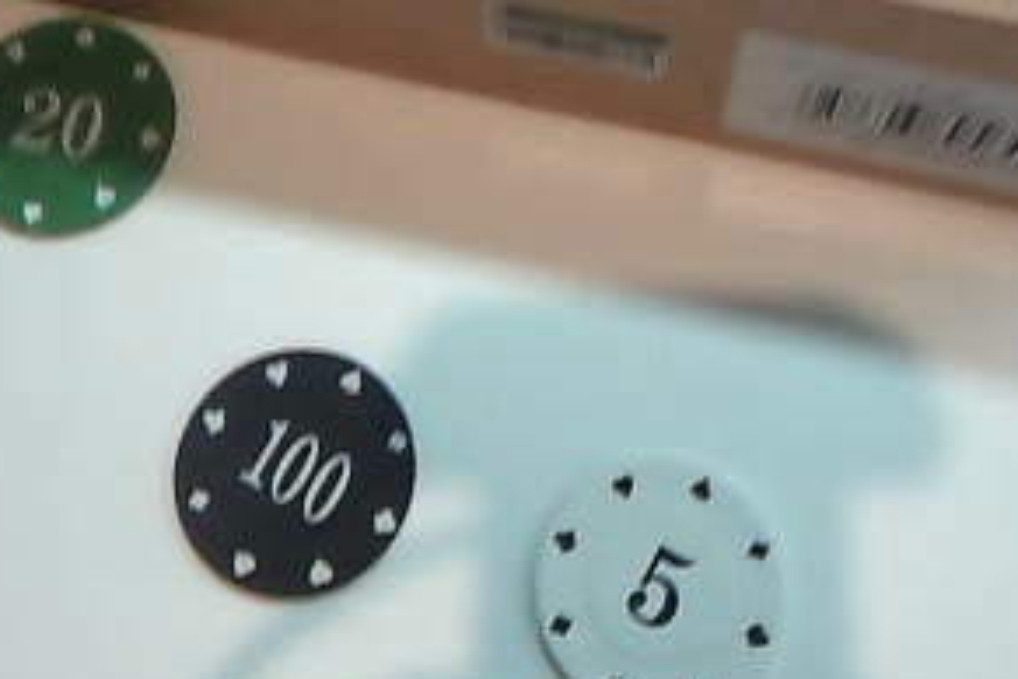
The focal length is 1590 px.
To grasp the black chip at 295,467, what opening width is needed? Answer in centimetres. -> 3.9 cm.
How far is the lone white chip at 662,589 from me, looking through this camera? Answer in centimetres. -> 24.6 cm.
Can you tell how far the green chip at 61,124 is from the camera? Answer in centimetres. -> 27.3 cm.
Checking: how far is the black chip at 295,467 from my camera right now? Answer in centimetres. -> 25.4 cm.
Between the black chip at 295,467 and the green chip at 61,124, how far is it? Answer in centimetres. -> 7.2 cm.
